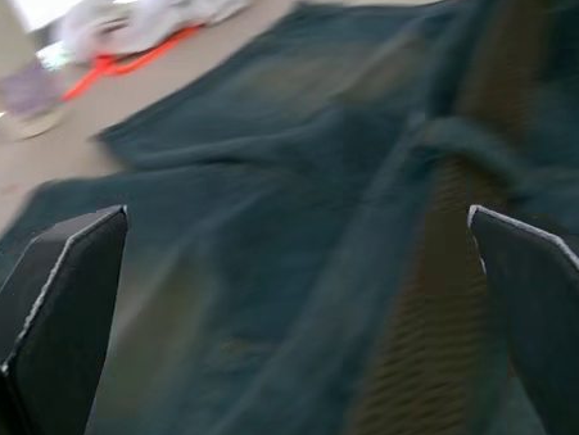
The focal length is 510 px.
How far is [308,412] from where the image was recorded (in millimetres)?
193

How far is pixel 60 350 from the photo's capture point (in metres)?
0.067

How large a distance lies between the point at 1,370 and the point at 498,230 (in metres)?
0.082

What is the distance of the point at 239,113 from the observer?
15.46 inches

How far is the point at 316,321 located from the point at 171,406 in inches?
2.81

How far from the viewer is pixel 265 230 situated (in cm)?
27.3

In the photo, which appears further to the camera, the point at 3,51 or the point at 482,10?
the point at 3,51

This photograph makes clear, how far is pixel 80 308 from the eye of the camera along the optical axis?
7.4cm

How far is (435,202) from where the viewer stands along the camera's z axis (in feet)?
0.659

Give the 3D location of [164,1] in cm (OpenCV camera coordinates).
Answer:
(-15.2, -26.4, 59.5)

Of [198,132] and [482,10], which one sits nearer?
[482,10]

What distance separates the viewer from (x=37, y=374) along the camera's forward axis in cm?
6.1

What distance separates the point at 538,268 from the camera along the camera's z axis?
81 millimetres

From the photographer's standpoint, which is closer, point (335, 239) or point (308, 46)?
point (335, 239)

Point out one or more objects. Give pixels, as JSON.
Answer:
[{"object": "belt", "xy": [434, 271]}]

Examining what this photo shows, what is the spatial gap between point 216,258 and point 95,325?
0.635 feet

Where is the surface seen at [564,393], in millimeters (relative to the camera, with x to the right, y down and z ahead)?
(39, 25, 76)

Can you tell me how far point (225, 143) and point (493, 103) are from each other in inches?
6.91
